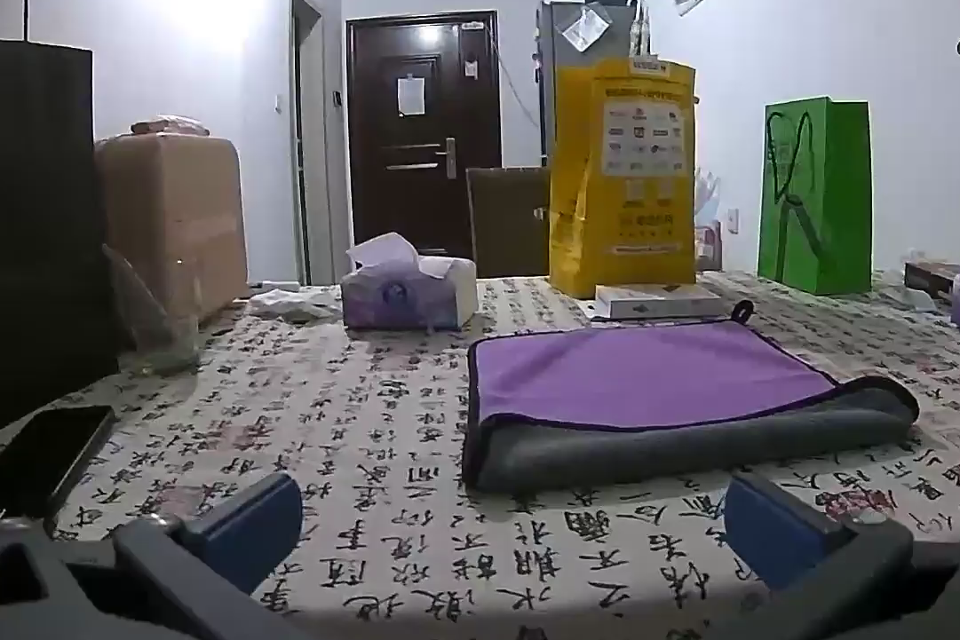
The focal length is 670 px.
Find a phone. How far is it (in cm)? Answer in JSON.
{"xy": [27, 479], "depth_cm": 32.1}
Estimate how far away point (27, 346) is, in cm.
44.8
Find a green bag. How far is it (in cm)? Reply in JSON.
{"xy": [817, 187], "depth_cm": 81.1}
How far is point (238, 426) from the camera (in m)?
0.444
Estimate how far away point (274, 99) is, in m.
3.264
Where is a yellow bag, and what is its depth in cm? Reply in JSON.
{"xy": [624, 147], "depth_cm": 78.5}
